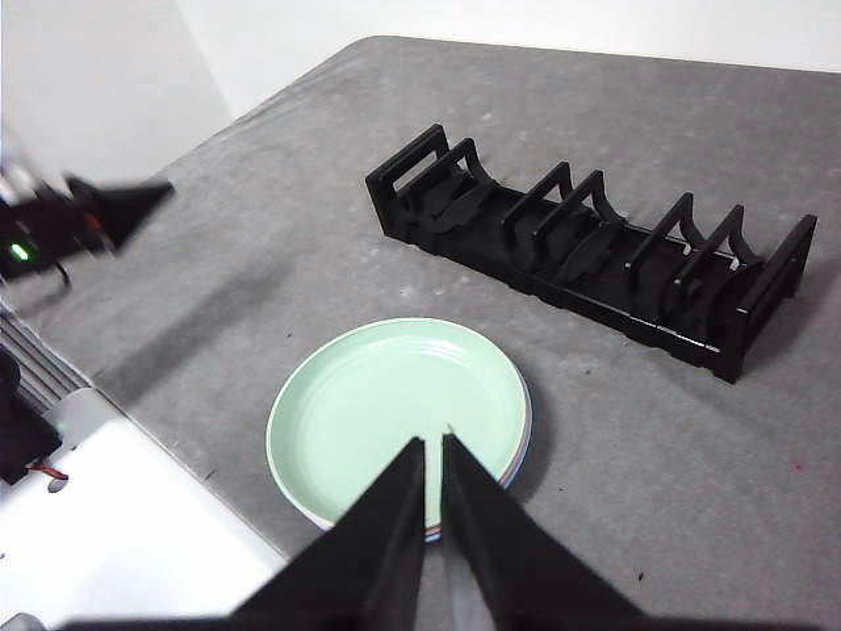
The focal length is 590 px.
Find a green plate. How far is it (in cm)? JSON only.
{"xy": [389, 381], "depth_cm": 51.9}
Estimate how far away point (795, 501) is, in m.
0.384
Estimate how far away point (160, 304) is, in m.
0.697
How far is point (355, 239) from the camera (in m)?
0.698
